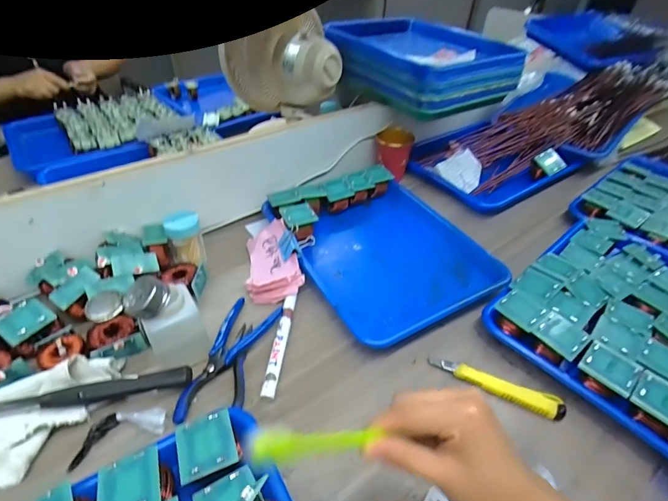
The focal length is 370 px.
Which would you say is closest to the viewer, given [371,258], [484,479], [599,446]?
[484,479]

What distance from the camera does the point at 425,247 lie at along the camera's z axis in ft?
1.937

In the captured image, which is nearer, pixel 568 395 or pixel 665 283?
pixel 568 395

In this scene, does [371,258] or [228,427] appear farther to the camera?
[371,258]

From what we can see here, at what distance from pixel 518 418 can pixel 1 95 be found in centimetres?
128.3

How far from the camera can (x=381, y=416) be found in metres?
0.239

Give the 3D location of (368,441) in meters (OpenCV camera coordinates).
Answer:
(0.021, 0.116, 0.225)

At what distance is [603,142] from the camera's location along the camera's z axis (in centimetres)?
89.5

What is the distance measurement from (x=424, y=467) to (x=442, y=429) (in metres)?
0.024

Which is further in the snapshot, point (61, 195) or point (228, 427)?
point (61, 195)

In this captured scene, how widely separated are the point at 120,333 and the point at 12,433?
0.395 feet

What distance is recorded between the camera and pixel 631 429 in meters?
0.357

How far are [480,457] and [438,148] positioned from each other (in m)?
0.783

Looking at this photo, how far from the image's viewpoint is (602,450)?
36.5 cm

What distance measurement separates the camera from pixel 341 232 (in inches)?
24.37

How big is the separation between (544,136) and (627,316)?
0.539 meters

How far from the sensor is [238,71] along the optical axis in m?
0.654

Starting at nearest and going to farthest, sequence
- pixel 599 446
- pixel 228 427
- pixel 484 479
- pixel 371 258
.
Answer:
pixel 484 479 → pixel 228 427 → pixel 599 446 → pixel 371 258

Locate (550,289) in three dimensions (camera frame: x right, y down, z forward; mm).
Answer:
(265, 47, 456)

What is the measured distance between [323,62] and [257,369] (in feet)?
1.629

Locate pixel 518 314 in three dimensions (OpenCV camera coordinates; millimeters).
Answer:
(213, 74, 429)

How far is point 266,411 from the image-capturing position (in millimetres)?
380

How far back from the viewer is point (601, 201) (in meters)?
0.650
